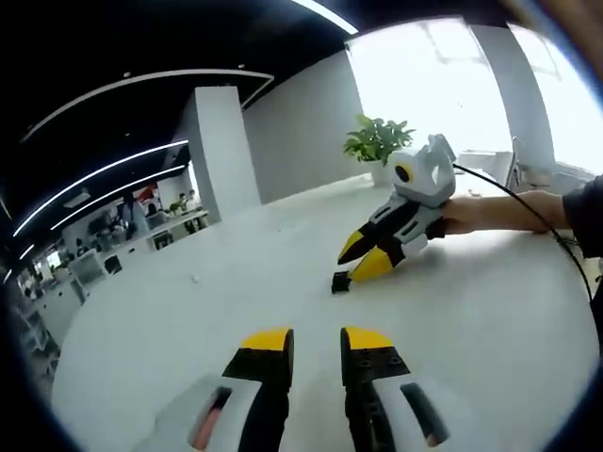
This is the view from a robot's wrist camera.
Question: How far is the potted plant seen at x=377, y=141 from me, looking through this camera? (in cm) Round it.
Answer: about 79cm

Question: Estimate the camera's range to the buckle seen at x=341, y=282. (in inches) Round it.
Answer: about 9in

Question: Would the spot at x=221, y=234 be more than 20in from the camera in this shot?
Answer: yes

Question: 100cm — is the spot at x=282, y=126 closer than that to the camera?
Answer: no

